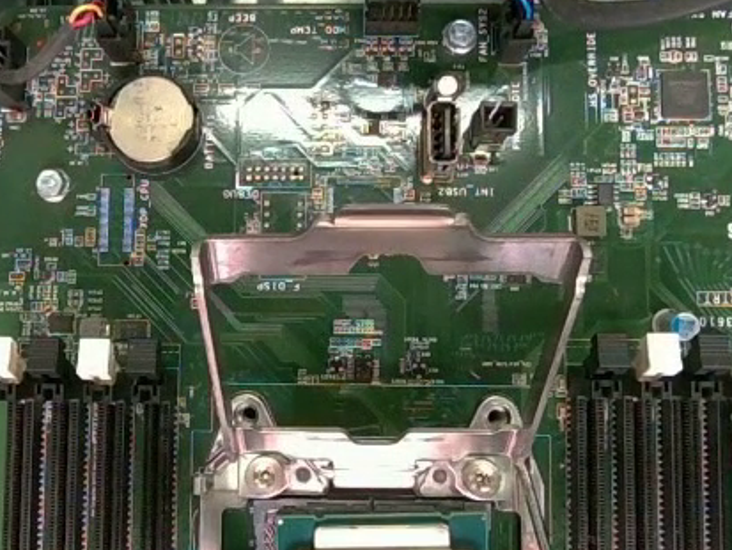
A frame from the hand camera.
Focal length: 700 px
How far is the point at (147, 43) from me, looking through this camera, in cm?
16.4 cm.
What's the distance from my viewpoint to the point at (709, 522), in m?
0.152 m.
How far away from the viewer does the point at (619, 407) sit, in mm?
155 mm.
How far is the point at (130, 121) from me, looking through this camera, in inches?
6.2 in.
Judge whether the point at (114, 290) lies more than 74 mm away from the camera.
Yes.
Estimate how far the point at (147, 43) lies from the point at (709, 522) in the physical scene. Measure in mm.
166 mm.
